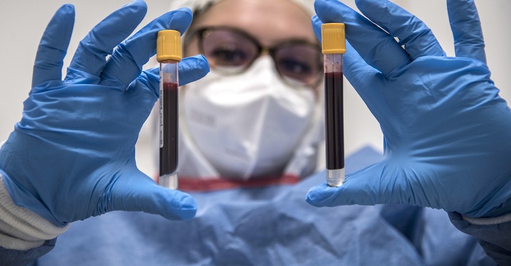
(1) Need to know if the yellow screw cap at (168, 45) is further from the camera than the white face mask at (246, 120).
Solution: nope
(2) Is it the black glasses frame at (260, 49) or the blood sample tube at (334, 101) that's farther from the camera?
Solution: black glasses frame
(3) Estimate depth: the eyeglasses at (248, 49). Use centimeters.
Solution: 61.5
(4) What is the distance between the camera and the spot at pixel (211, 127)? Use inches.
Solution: 23.5
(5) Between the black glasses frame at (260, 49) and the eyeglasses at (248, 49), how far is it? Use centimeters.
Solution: 1.2
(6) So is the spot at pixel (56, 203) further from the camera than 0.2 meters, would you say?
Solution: yep
